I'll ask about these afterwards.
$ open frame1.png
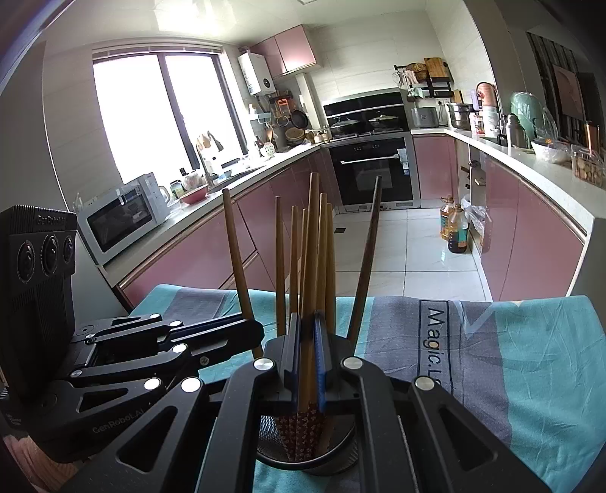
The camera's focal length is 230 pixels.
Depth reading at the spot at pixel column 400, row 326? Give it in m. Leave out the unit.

0.25

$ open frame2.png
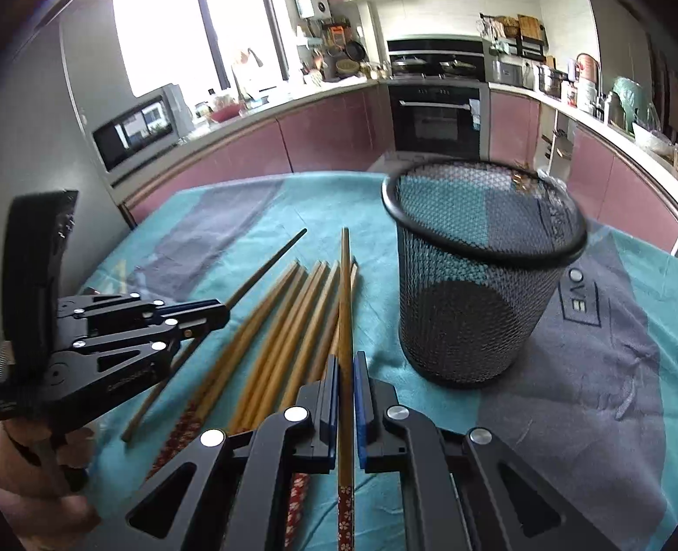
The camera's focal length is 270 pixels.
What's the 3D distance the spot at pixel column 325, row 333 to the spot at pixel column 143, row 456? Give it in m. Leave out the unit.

0.16

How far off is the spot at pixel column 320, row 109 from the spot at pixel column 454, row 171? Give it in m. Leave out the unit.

1.37

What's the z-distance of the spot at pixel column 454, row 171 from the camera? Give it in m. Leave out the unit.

0.12

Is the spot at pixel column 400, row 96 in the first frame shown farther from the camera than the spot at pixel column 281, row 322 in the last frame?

Yes.

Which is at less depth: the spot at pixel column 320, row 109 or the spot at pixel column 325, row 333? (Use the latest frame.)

spot at pixel column 325, row 333

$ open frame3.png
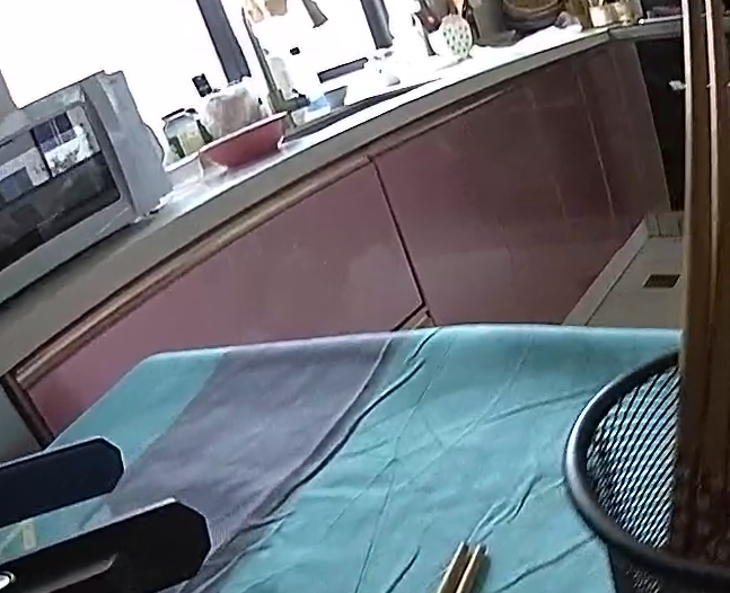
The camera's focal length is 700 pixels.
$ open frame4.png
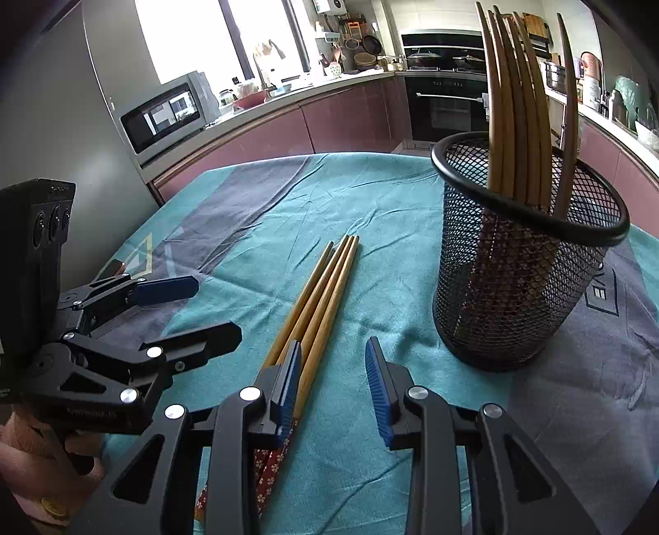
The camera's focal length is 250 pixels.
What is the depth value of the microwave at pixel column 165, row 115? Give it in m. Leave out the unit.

0.57

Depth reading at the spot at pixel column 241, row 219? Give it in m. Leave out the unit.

0.27

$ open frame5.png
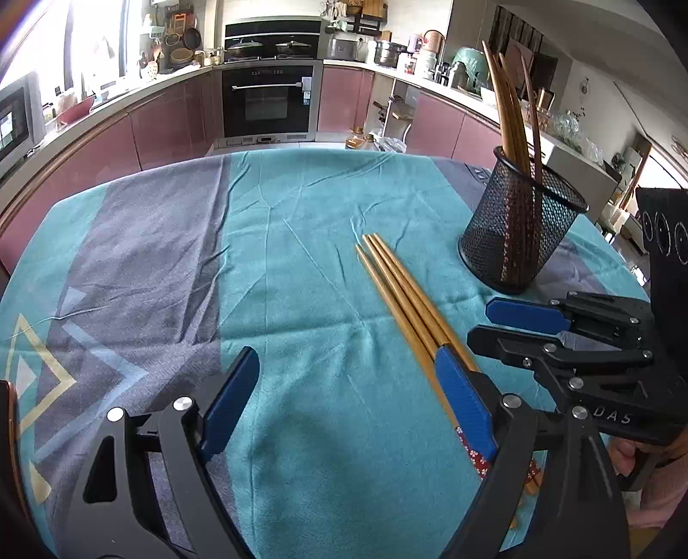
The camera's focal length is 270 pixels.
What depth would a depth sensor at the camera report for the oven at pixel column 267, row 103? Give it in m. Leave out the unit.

1.74

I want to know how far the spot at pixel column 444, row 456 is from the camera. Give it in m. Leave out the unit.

0.11

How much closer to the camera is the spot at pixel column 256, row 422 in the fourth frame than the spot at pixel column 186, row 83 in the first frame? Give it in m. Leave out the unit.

1.29

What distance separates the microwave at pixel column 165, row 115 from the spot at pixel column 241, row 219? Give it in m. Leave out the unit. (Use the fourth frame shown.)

0.74

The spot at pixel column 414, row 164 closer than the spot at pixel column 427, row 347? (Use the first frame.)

No.

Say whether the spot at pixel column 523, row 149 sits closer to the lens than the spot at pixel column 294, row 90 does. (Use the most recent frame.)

Yes.

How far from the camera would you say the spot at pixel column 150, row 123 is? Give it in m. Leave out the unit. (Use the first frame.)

1.16

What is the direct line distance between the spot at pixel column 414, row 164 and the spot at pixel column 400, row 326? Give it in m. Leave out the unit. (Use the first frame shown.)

2.05

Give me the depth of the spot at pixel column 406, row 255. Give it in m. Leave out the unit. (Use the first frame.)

1.53

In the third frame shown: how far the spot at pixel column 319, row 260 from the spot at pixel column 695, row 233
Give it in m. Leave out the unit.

0.93

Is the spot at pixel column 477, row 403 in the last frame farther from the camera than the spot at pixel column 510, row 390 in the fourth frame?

No.

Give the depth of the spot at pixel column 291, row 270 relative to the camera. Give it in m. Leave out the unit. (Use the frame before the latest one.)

0.19

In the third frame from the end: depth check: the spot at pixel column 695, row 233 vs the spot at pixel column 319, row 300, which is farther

spot at pixel column 319, row 300

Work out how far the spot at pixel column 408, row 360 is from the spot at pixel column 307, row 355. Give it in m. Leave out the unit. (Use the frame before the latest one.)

0.05

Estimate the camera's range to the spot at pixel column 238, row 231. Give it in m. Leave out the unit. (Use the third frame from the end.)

0.95

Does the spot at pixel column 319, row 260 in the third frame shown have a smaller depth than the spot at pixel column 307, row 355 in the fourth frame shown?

No.

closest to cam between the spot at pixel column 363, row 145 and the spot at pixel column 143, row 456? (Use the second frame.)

spot at pixel column 143, row 456

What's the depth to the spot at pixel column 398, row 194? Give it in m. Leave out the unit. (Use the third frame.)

1.24

